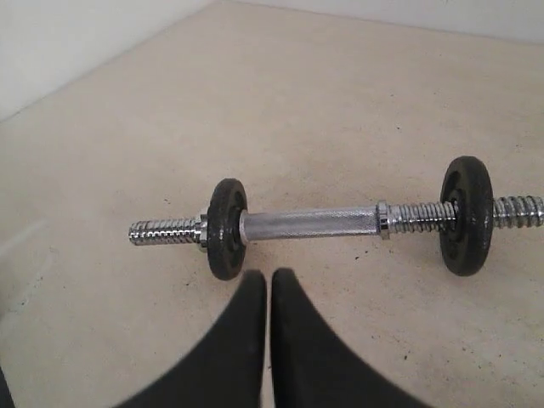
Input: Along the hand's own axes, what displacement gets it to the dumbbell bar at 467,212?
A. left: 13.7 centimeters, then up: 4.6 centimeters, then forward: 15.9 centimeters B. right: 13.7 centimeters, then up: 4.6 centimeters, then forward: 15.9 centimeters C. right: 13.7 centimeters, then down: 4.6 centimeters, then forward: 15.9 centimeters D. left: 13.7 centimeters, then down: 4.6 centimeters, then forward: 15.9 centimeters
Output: C.
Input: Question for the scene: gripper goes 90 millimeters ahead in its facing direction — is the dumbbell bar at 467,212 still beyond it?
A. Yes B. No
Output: A.
